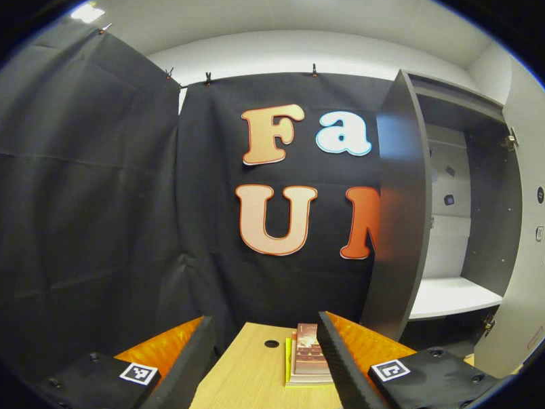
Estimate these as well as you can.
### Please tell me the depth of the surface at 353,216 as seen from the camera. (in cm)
Around 76.5 cm.

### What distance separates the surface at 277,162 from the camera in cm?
Roughly 86.1 cm from the viewpoint.

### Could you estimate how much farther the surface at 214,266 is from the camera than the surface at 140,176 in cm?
Estimated 20.1 cm.

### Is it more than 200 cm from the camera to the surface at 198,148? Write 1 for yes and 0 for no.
0

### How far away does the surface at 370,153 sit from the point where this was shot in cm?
Approximately 79.4 cm.

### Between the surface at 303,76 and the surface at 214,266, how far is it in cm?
Somewhere around 109.3 cm.

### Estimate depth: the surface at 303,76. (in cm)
It's 89.1 cm away.

